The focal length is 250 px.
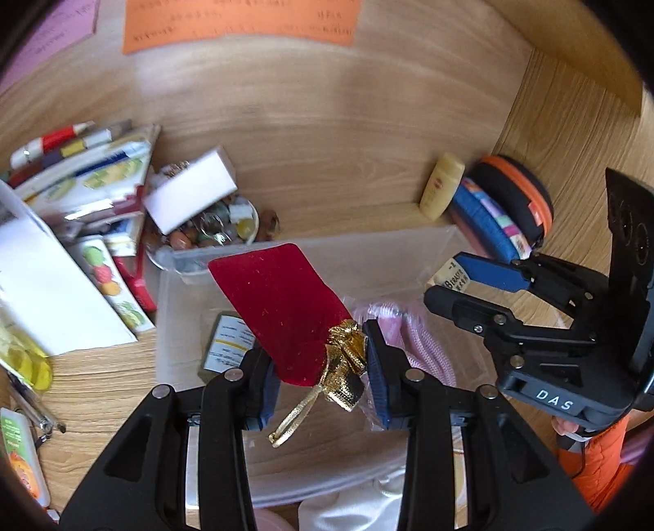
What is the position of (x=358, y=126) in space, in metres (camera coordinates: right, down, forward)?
(0.036, -0.154, 0.252)

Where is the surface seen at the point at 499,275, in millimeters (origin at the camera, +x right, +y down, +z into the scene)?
(117, 8, 141)

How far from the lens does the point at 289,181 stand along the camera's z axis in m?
0.275

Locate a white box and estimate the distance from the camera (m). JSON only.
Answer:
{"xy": [192, 192], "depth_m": 0.162}

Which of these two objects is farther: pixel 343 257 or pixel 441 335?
pixel 441 335

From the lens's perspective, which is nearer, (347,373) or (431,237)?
(347,373)

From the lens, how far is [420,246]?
0.226 metres

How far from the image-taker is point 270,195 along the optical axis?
0.276 m

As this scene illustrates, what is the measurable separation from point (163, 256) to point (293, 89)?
0.189 metres

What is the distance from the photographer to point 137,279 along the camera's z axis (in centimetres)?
15.4

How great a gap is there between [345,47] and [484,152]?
31.6 centimetres

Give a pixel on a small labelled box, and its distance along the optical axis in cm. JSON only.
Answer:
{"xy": [229, 347], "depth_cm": 15.2}

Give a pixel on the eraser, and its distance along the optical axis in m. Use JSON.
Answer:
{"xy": [452, 278], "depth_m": 0.150}

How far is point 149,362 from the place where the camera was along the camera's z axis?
165 millimetres

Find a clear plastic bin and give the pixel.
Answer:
(184, 327)

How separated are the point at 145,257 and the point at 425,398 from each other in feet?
0.706

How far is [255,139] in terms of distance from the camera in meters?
0.220

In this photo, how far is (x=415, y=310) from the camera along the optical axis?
0.212 meters

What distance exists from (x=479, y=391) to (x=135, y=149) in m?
0.224

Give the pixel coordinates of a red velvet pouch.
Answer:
(282, 311)

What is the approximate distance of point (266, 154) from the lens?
0.780ft

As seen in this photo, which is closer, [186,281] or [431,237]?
[186,281]
